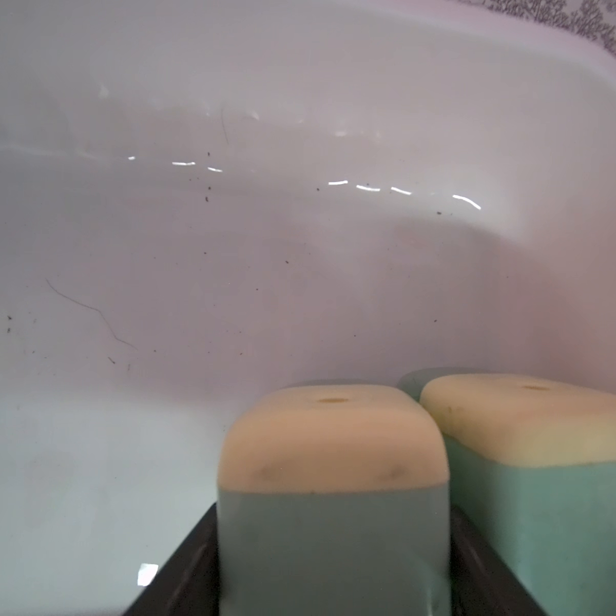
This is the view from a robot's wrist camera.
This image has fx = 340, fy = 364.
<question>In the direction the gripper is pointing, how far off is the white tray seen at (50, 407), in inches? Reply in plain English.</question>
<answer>Counting only the direction the gripper points, the white tray seen at (50, 407) is ahead of the jaw tips by 1.7 inches.</answer>
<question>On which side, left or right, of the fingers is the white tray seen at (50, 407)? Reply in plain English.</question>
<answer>Aligning the TCP with the white tray seen at (50, 407) requires a shift to the left.</answer>
